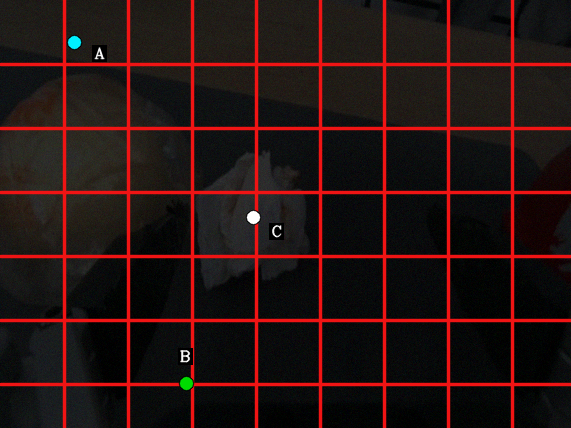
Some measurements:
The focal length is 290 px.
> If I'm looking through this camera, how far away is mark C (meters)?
0.141 m
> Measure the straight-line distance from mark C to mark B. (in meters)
0.063 m
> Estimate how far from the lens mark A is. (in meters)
0.267 m
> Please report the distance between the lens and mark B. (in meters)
0.125 m
